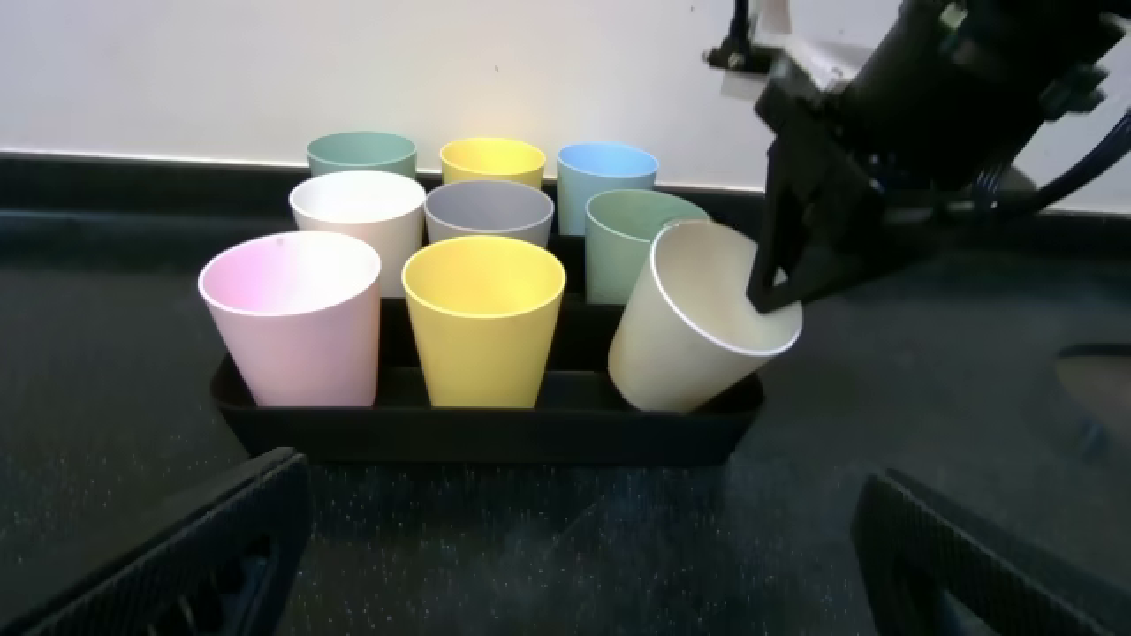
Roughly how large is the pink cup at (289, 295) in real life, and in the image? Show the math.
Real span ≈ 8.6 cm
Edge pixels: (289, 232), (289, 405)
Apparent span = 405 - 232 = 173 px
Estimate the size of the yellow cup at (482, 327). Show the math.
Real span ≈ 8.4 cm
Edge pixels: (481, 404), (485, 235)
Apparent span = √((485 - 481)² + (404 - 235)²) = 169 px
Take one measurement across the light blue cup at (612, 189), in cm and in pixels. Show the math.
Real span ≈ 6.6 cm
Edge pixels: (557, 189), (651, 189)
Apparent span = 651 - 557 = 94 px
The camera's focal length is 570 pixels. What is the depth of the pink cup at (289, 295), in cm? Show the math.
Distance from the camera = focal length · real span / apparent span = 570 · 8.6 / 173 = 28.3 cm
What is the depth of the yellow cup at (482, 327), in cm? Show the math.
Distance from the camera = focal length · real span / apparent span = 570 · 8.4 / 169 = 28.3 cm
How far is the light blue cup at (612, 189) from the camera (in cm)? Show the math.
Distance from the camera = focal length · real span / apparent span = 570 · 6.6 / 94 = 40.0 cm
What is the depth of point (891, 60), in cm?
18.8
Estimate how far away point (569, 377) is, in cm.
34.0
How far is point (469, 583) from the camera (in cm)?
23.1
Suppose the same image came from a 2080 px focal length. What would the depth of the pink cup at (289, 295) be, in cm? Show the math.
Distance from the camera = focal length · real span / apparent span = 2080 · 8.6 / 173 = 103.4 cm
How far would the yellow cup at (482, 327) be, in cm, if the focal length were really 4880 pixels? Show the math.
Distance from the camera = focal length · real span / apparent span = 4880 · 8.4 / 169 = 242.6 cm
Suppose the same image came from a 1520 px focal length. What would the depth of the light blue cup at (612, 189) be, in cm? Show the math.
Distance from the camera = focal length · real span / apparent span = 1520 · 6.6 / 94 = 106.7 cm
